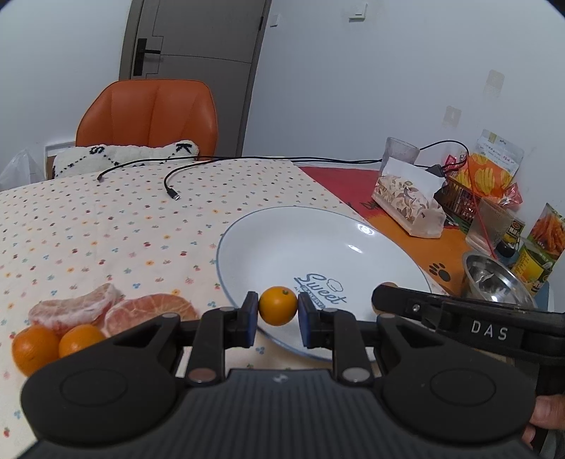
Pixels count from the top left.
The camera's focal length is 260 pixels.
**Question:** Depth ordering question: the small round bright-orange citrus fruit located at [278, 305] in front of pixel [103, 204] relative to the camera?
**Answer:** Yes.

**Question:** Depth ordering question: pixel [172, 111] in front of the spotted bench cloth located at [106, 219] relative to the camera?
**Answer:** No.

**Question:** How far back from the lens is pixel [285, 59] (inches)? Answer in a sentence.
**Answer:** Along the camera's viewing axis, pixel [285, 59] is 49.1 in out.

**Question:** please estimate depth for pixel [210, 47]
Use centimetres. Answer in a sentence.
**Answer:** The camera is separated from pixel [210, 47] by 127.0 cm.

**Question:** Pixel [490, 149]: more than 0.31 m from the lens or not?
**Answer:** Yes.

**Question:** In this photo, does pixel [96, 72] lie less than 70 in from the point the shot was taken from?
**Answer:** Yes.

